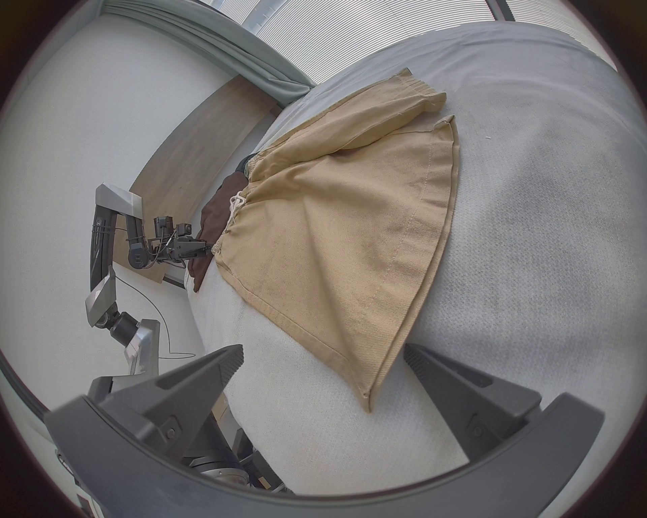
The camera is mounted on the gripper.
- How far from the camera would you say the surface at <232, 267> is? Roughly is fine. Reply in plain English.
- The z-distance from the camera to the surface at <232, 267> is 28 cm.
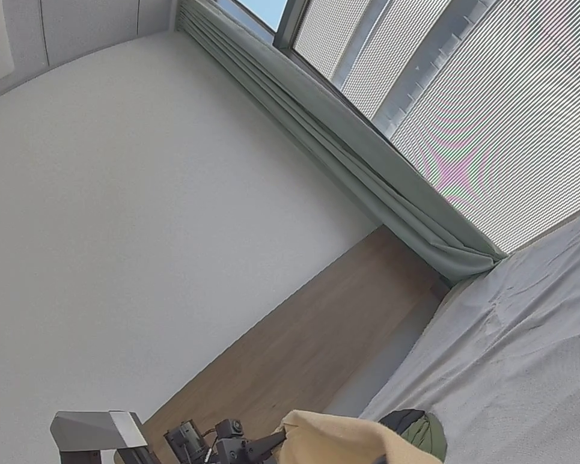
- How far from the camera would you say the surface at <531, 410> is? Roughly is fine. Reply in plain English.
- The z-distance from the camera to the surface at <531, 410> is 32 cm.
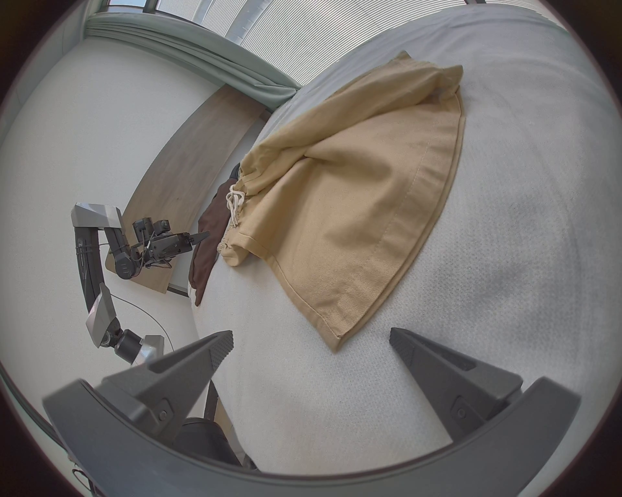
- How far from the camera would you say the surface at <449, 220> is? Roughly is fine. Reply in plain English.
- The z-distance from the camera to the surface at <449, 220> is 7 cm.
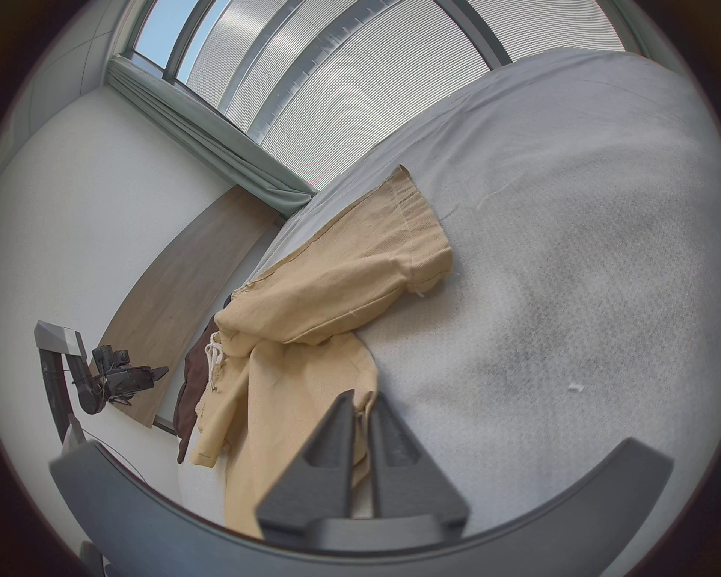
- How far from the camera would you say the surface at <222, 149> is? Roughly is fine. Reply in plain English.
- The z-distance from the camera to the surface at <222, 149> is 90 cm.
